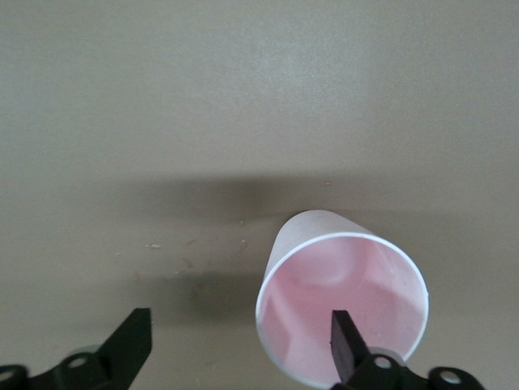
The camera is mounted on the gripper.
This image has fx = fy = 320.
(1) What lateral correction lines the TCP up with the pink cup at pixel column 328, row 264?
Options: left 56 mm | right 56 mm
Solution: right 56 mm
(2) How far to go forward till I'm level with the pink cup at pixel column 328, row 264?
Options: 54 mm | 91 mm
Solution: 54 mm
